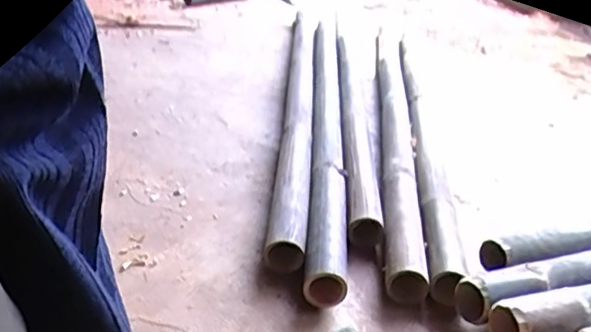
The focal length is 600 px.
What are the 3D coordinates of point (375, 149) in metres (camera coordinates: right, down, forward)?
(0.164, -0.033, 1.212)

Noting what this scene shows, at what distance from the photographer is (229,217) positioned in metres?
1.00

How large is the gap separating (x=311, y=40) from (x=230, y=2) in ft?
1.55

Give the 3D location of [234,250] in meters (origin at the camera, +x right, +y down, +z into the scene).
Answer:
(-0.093, 0.129, 0.909)

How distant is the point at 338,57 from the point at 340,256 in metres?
0.95

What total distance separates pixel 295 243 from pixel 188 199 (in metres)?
0.26

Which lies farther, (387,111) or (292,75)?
(292,75)

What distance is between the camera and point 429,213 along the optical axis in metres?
0.98

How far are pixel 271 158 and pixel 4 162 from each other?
0.98 m

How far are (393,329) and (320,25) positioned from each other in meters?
1.41

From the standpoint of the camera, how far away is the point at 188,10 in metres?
2.06

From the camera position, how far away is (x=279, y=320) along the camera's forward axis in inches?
31.17

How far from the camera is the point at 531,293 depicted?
76.7cm

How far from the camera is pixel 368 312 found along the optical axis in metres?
0.83

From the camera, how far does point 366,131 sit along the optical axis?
4.245 ft

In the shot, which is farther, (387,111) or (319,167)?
(387,111)

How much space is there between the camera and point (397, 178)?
1.07m

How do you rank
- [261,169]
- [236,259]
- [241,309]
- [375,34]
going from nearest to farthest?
[241,309] → [236,259] → [261,169] → [375,34]

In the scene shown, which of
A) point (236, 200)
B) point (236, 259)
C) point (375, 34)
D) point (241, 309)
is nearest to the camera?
point (241, 309)

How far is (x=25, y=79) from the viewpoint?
0.19m

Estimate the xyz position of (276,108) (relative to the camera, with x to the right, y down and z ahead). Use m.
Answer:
(-0.044, -0.133, 1.382)

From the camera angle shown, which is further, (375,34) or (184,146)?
(375,34)

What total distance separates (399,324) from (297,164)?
0.37 meters
